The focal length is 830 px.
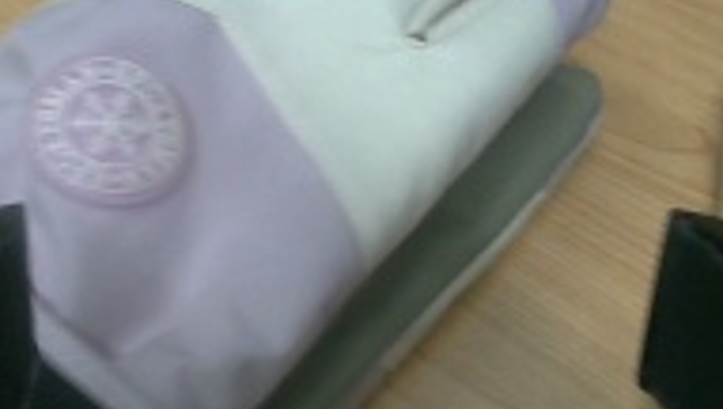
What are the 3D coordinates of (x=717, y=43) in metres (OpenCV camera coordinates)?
(0.104, -0.047, 0.258)

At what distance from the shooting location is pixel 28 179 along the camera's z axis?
0.137 metres

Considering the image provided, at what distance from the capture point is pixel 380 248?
14.8cm

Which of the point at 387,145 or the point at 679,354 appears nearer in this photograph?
the point at 679,354

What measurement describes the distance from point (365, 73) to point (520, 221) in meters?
0.066

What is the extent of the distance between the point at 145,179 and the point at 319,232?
3.2 centimetres

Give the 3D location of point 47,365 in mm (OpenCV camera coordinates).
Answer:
(-48, 24, 119)

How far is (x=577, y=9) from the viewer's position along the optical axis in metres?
0.179

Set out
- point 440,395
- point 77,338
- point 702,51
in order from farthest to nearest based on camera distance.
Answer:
point 702,51 → point 440,395 → point 77,338

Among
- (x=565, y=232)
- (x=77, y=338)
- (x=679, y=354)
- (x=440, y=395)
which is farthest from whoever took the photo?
(x=565, y=232)

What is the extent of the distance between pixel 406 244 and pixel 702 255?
0.107 metres

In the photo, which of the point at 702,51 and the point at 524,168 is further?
the point at 702,51

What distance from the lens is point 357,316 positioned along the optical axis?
0.180 metres

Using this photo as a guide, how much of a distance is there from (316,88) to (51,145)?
50 millimetres

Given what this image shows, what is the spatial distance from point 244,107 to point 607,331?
0.345 ft

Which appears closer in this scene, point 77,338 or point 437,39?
point 77,338

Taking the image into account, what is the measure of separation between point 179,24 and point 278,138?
0.031 metres

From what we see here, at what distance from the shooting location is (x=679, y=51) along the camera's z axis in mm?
256

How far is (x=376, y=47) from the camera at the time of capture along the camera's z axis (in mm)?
161

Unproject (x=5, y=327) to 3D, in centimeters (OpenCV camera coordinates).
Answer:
(-3.7, 1.3, 8.2)

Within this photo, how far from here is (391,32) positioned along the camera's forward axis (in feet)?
0.534

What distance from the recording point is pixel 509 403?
0.191m

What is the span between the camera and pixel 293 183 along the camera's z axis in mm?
146
